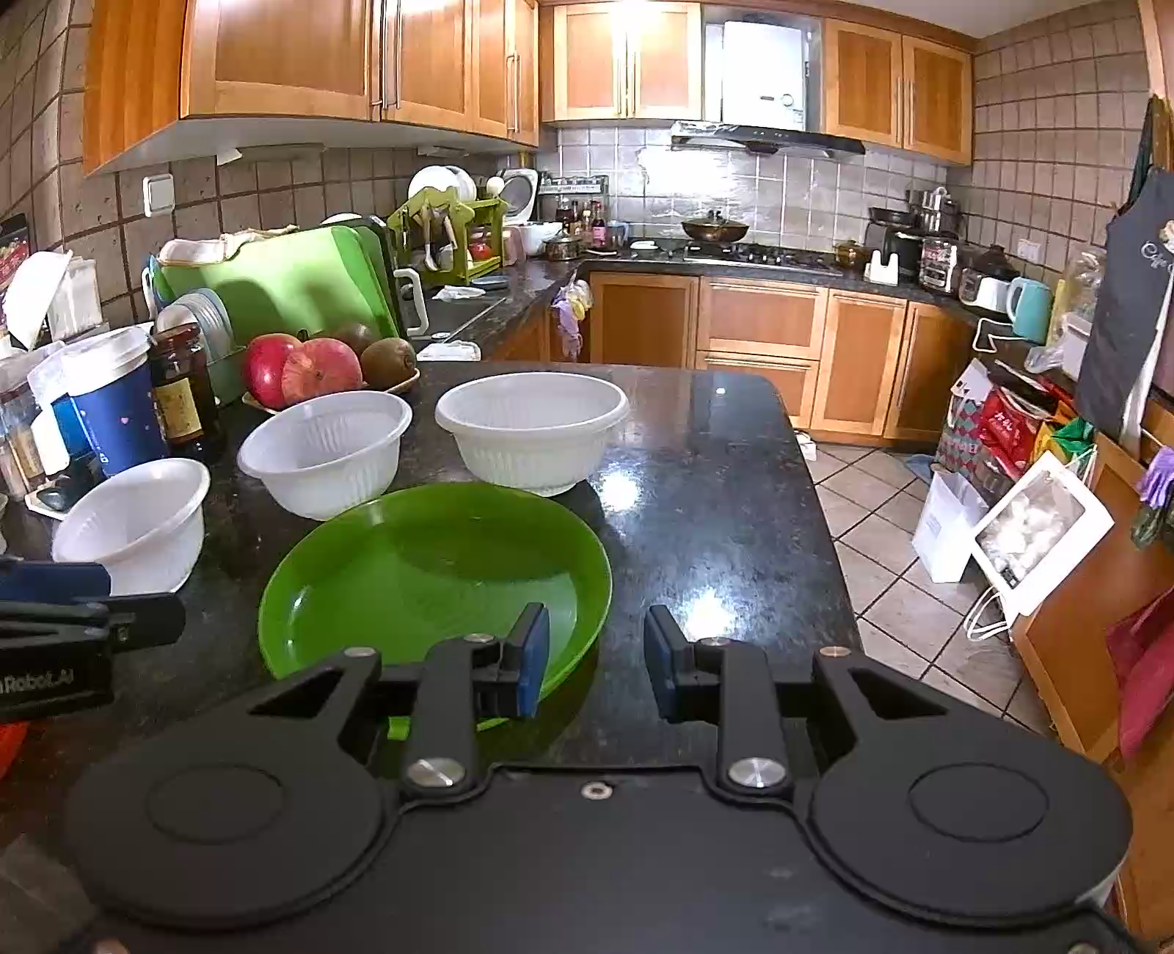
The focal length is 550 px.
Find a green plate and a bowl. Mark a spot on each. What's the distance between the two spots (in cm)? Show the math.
Green plate: pixel (417, 568), depth ≈ 30.7 cm
Bowl: pixel (536, 432), depth ≈ 31.7 cm
Offset across the image ≈ 10.6 cm
Depth offset = 31.7 - 30.7 = 1.0 cm
Total distance = √(offset across the image² + depth offset²) = √(10.6² + 1.0²) = 10.6 cm
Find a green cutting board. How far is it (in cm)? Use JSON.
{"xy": [315, 279], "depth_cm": 59.3}
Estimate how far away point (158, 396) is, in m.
0.368
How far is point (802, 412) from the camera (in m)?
2.617
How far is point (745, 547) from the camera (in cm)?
33.0
